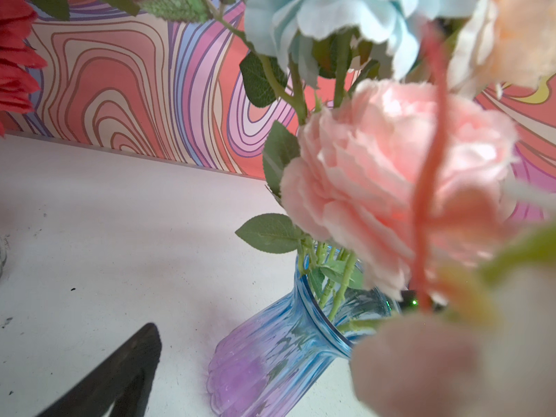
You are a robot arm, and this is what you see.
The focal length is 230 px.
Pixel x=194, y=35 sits 42.7cm from the camera.
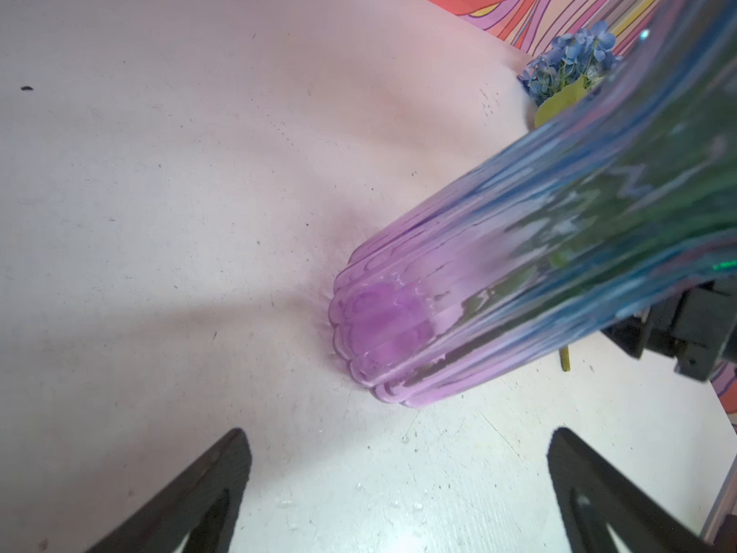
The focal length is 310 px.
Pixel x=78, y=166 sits 17.7cm from the camera.
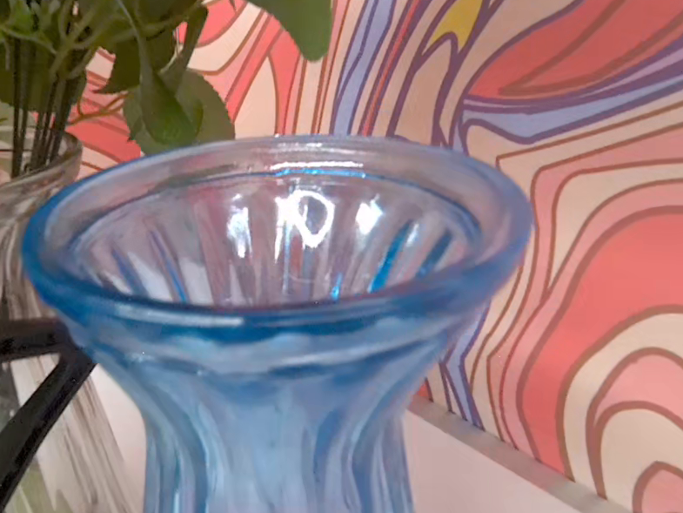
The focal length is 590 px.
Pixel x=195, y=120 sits 23.9cm from the camera.
